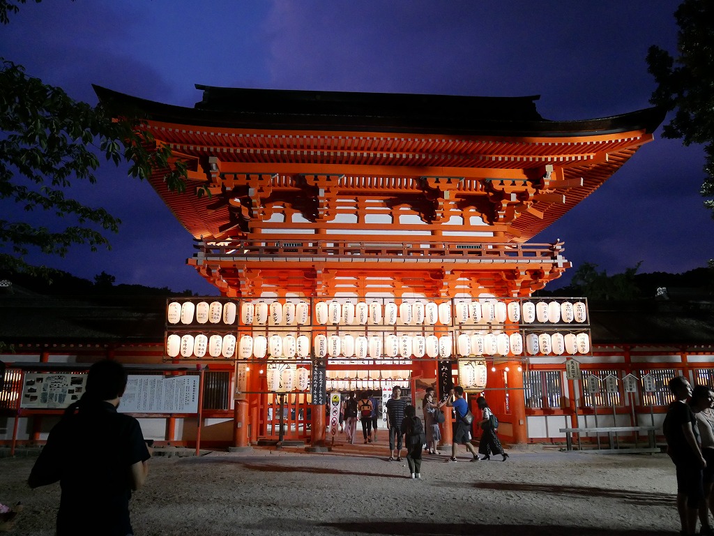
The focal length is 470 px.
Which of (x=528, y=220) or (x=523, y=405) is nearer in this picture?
(x=523, y=405)

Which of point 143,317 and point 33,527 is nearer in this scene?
point 33,527

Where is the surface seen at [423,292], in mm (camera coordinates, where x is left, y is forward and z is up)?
(-2093, 14750, -778)

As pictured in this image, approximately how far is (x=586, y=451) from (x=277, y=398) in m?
10.1

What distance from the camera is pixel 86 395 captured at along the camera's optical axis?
2.96 metres

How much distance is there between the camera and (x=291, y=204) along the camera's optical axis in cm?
1444

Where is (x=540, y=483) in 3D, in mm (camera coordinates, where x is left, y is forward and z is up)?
(-3600, 9195, -4215)

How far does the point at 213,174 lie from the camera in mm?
12977

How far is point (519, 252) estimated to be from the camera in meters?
14.0

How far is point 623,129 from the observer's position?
1291 cm

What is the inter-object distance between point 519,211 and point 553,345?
4.17 meters

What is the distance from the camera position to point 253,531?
244 inches

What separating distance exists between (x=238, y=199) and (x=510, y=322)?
887 cm

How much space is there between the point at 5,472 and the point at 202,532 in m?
7.14

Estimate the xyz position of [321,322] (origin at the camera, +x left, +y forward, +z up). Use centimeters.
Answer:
(100, 1313, -153)

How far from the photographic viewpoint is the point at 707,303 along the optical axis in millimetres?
19594

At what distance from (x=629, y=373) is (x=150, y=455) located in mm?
16860

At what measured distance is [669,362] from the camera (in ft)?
53.2

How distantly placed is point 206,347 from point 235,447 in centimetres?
292

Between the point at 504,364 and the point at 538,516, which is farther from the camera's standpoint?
the point at 504,364

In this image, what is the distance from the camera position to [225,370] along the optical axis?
1435 centimetres

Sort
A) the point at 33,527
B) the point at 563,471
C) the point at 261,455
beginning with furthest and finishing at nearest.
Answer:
the point at 261,455, the point at 563,471, the point at 33,527

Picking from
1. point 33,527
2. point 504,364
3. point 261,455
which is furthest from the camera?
point 504,364
